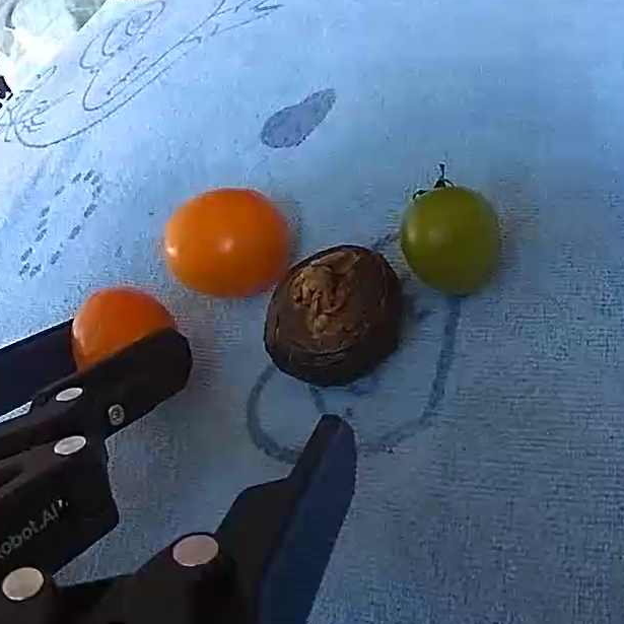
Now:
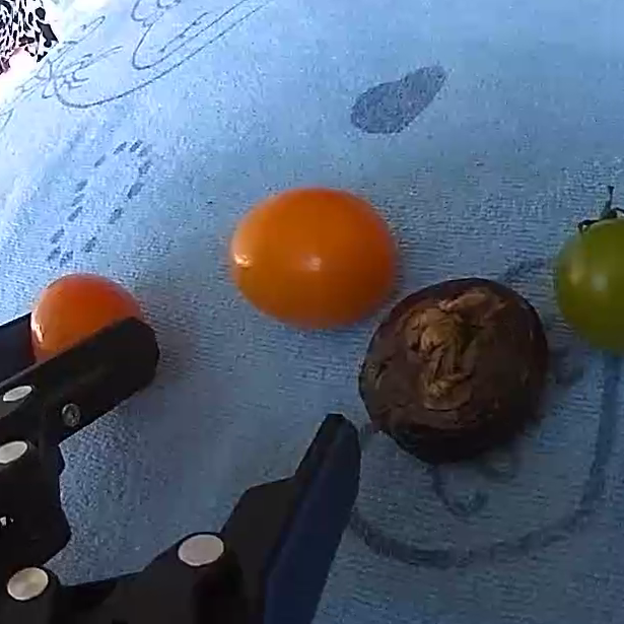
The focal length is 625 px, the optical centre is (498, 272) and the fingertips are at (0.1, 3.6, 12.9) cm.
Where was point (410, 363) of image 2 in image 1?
[297, 311]
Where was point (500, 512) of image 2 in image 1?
[365, 419]
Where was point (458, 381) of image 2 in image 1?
[330, 318]
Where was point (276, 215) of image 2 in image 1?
[195, 211]
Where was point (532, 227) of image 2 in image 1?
[397, 207]
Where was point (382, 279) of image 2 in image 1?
[279, 254]
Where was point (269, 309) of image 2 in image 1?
[195, 287]
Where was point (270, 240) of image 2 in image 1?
[191, 231]
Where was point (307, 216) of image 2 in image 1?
[219, 209]
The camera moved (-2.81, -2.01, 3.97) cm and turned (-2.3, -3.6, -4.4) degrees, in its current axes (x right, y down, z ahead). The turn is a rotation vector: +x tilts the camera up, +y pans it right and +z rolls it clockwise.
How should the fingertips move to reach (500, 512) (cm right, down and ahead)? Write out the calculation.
Match in image 1: (365, 419)
Lens distortion: large, but it has little effect on this depth
Without the rotation = (365, 419) rotated by (2.3, 3.6, 4.4) degrees = (397, 382)
Parallax in y = 382 − 512 = -130 px
Pixels from centre = 382 − 272 = 110 px
Depth = (focal length × move down − pixels from centre × move ahead) ÷ parallax = (625 × (-2.01) − 110 × 3.97) ÷ (-130) = (-1256.25 − 436.7) ÷ (-130) = -1692.95 ÷ (-130) = 13.0 cm
Right of the camera ≈ 0.0 cm
Down from the camera ≈ 5.3 cm
Offset = (right, down, depth) − fingertips = (0.0, 5.3, 13.0) − (0.1, 3.6, 12.9) = (-0.1, 1.7, 0.1) cm
Would closing now pinch that exact spot? maybe
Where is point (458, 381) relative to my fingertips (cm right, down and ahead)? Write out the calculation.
Match in image 1: (330, 318)
Lens distortion: small
Without the rotation = (330, 318) rotated by (2.3, 3.6, 4.4) degrees = (370, 281)
Parallax in y = 281 − 381 = -100 px
Pixels from centre = 281 − 272 = 9 px
Depth = (focal length × move down − pixels from centre × move ahead) ÷ parallax = (625 × (-2.01) − 9 × 3.97) ÷ (-100) = (-1256.25 − 35.73) ÷ (-100) = -1291.98 ÷ (-100) = 12.9 cm
Right of the camera = (x − centre x) × depth ÷ focal length = (458 − 498) × 12.9 ÷ 625 = -0.8 cm
Down from the camera = (y − centre y) × depth ÷ focal length = (381 − 272) × 12.9 ÷ 625 = 2.2 cm
Offset = (right, down, depth) − fingertips = (-0.8, 2.2, 12.9) − (0.1, 3.6, 12.9) = (-0.9, -1.4, 0.0) cm
Would closing now pinch that exact spot? maybe
